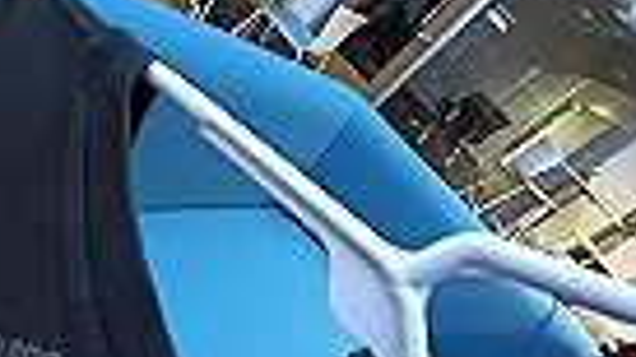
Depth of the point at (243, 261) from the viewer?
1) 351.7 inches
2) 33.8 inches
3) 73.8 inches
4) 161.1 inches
2
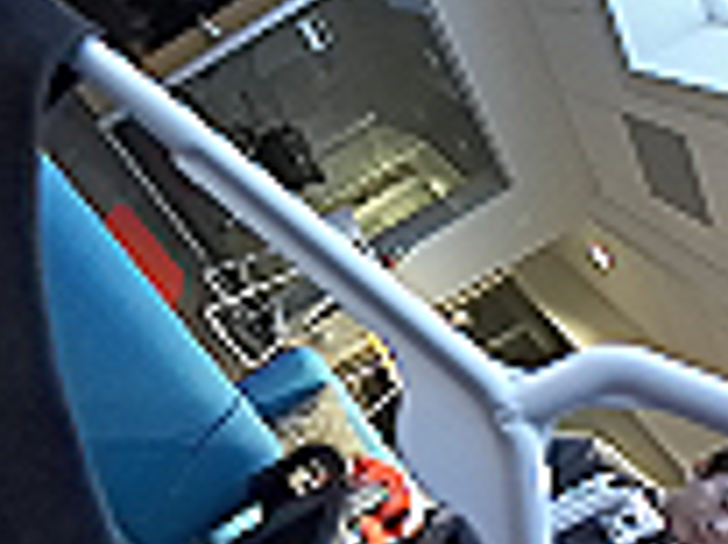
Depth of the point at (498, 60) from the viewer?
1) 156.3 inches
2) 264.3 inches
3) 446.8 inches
1
